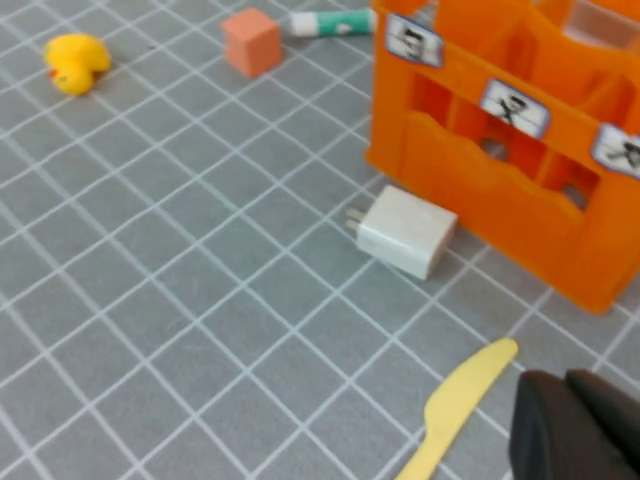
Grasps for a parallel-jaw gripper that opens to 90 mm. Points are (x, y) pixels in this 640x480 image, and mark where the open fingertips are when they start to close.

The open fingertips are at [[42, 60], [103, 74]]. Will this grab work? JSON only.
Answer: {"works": true}

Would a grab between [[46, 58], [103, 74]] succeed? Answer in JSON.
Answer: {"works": true}

